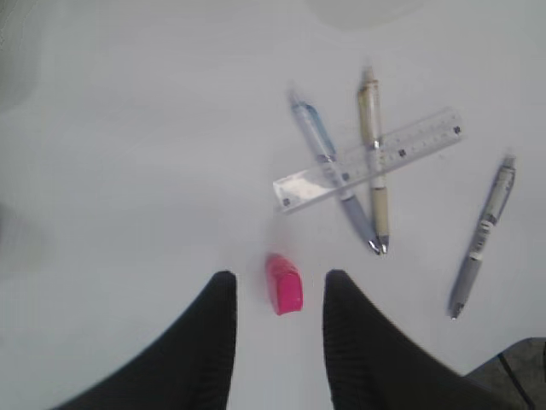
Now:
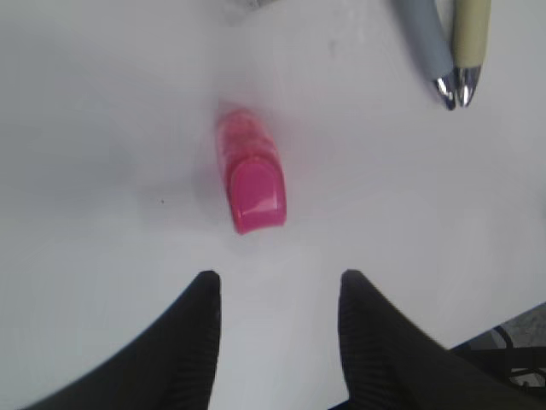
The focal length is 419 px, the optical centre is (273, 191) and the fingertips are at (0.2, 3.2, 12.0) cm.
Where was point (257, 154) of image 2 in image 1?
[290, 272]
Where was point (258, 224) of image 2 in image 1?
[289, 308]
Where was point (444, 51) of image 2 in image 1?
[370, 229]
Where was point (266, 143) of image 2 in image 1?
[293, 268]
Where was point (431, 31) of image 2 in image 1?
[362, 220]
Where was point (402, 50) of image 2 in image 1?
[351, 229]
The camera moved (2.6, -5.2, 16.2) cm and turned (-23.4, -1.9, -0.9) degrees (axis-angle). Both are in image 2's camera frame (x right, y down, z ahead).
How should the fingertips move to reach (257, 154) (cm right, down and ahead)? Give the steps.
In image 1: (290, 272)
Lens distortion: small
With the camera's turn undone = (290, 272) rotated by (23.4, 1.9, 0.9) degrees = (304, 99)
Disparity in y = 99 − 154 = -55 px
Pixels from centre = 99 − 191 = -92 px
Depth = (focal length × move down − pixels from centre × move ahead) / disparity = (419 × (-5.2) − (-92) × 16.2) / (-55) = (-2178.8 − (-1490.4)) / (-55) = -688.4 / (-55) = 12.5 cm
Right of the camera = (x − centre x) × depth / focal length = (257 − 273) × 12.5 / 419 = -0.5 cm
Down from the camera = (y − centre y) × depth / focal length = (154 − 191) × 12.5 / 419 = -1.1 cm
From the fingertips = (right, down, depth) − fingertips = (-0.5, -1.1, 12.5) − (0.2, 3.2, 12.0) = (-0.7, -4.3, 0.5) cm
If I closed now, would that point be between the fingertips? no
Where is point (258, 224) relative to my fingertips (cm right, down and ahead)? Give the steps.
In image 1: (289, 308)
Lens distortion: small
With the camera's turn undone = (289, 308) rotated by (23.4, 1.9, 0.9) degrees = (302, 134)
Disparity in y = 134 − 224 = -90 px
Pixels from centre = 134 − 191 = -57 px
Depth = (focal length × move down − pixels from centre × move ahead) / disparity = (419 × (-5.2) − (-57) × 16.2) / (-90) = (-2178.8 − (-923.4)) / (-90) = -1255.4 / (-90) = 13.9 cm
Right of the camera = (x − centre x) × depth / focal length = (258 − 273) × 13.9 / 419 = -0.5 cm
Down from the camera = (y − centre y) × depth / focal length = (224 − 191) × 13.9 / 419 = 1.1 cm
From the fingertips = (right, down, depth) − fingertips = (-0.5, 1.1, 13.9) − (0.2, 3.2, 12.0) = (-0.7, -2.1, 1.9) cm
If I closed now, would that point be between the fingertips? no
